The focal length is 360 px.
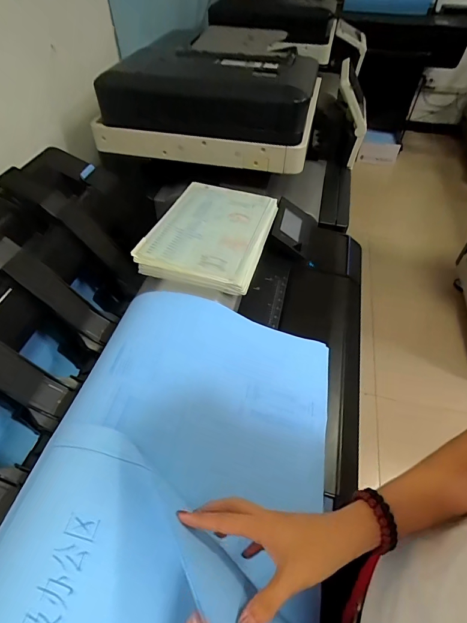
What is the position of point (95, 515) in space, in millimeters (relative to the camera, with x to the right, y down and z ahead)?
(-158, 234, 415)

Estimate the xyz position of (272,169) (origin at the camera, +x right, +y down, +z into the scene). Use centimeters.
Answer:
(11.0, -40.3, 102.6)

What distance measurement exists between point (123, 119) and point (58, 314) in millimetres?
677

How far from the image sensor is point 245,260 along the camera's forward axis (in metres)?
0.70

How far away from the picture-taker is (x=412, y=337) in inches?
85.21

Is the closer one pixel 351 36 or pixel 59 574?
pixel 59 574

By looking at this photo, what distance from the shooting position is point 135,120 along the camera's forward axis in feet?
3.37

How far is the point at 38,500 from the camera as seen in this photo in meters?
0.42

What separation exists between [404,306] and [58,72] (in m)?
1.98

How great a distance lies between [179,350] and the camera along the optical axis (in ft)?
1.99

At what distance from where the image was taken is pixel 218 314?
66.3cm

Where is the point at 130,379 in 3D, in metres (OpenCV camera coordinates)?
(-0.155, 0.102, 0.545)

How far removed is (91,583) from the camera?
1.245 ft

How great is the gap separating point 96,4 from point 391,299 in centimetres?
193.9

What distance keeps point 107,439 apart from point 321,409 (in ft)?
1.11

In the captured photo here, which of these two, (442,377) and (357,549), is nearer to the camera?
(357,549)

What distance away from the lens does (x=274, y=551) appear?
0.34 meters

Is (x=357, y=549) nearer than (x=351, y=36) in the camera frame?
Yes

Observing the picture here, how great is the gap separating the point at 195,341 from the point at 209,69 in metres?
0.80

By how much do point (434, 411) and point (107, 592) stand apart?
1.49 m

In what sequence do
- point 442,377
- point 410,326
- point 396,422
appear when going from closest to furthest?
point 396,422 < point 442,377 < point 410,326

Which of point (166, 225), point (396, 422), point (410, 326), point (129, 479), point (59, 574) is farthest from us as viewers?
point (410, 326)

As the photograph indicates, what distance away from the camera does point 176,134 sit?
1.02 meters
